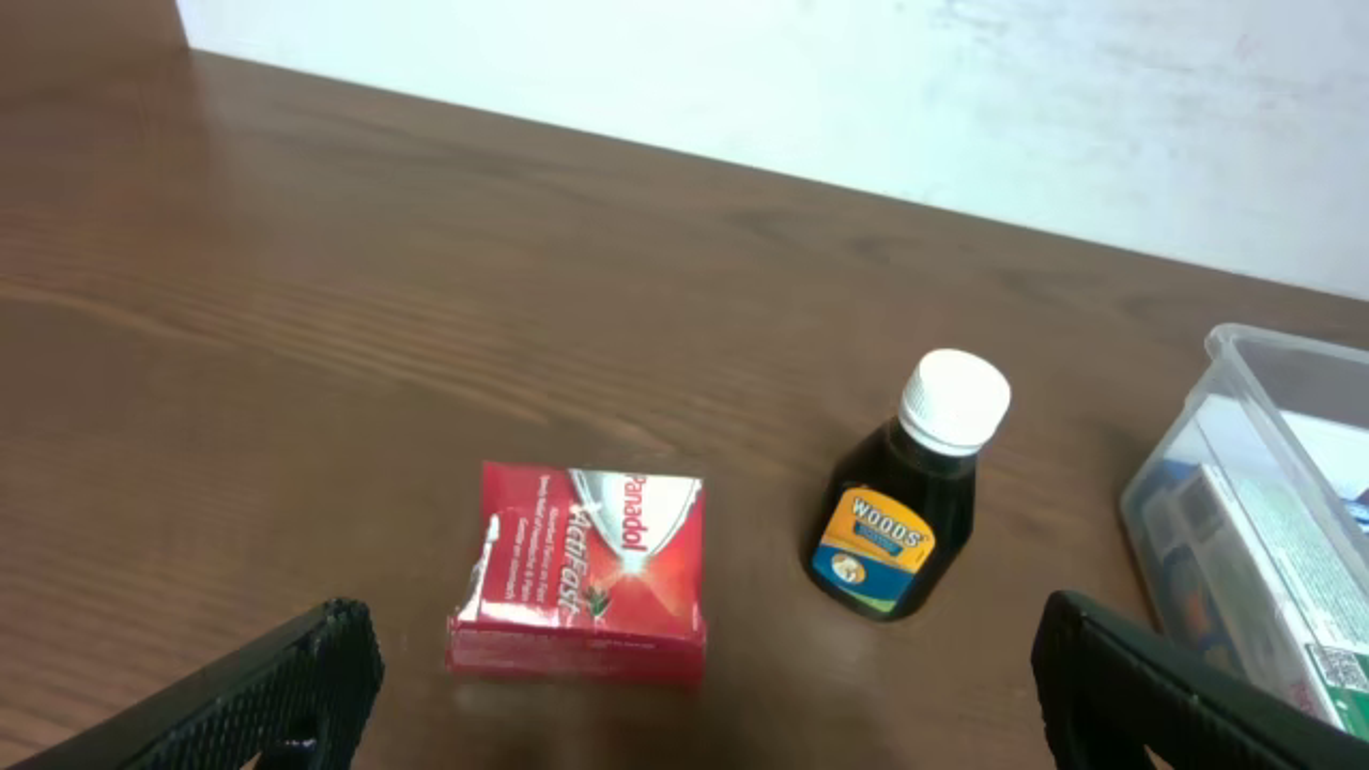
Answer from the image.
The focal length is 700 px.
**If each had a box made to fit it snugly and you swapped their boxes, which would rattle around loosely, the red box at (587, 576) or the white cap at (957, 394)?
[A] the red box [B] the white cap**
[B]

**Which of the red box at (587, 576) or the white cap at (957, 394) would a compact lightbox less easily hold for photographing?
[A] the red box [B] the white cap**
[A]

